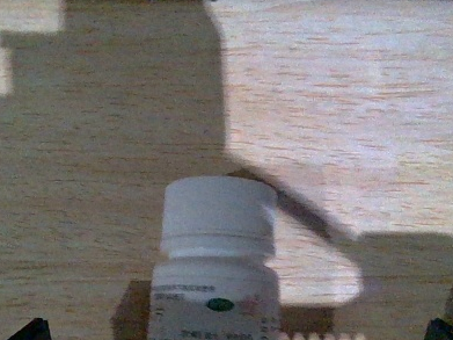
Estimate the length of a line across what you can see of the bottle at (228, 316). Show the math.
True span ≈ 2.9 cm
Endpoints: (151, 310), (279, 320)
Span in pixels = √((279 − 151)² + (320 − 310)²) = 128 px
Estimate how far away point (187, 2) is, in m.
0.141
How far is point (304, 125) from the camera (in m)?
0.130
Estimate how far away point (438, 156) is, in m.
0.126
